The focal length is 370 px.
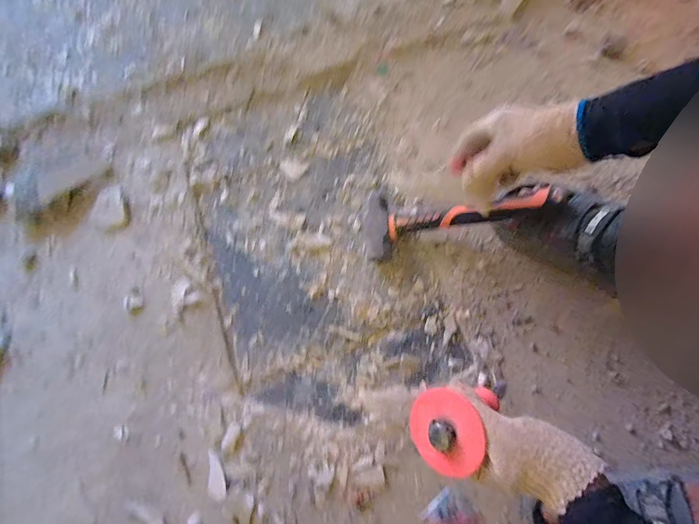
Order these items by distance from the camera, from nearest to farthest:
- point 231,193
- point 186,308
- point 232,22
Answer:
point 186,308, point 231,193, point 232,22

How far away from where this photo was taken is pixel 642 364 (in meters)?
0.505

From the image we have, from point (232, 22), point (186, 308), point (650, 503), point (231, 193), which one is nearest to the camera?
point (650, 503)

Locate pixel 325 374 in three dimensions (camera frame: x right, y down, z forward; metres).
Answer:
(-0.035, 0.161, 0.530)

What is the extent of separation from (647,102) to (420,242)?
0.315 metres

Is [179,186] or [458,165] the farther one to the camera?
[179,186]

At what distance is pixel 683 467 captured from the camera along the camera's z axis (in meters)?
0.465

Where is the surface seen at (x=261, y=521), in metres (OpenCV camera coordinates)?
(-0.112, 0.328, 0.469)

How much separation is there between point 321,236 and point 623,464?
1.666 feet

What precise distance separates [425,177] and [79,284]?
0.565 metres

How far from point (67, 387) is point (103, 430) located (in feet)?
0.276

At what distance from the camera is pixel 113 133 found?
65.2cm

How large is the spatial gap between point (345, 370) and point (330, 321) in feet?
0.244

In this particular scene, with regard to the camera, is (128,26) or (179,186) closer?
(179,186)

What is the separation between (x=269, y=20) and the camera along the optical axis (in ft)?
2.283

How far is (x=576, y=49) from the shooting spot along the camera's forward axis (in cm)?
66.9

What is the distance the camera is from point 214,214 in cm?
60.7

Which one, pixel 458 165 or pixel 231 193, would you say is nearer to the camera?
pixel 458 165

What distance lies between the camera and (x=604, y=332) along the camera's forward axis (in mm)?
524

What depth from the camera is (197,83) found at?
0.677 m

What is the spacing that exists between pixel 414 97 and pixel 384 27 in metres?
0.155

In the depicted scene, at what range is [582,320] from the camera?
1.744ft

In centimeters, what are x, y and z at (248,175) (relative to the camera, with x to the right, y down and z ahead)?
(-17.1, -14.7, 62.8)
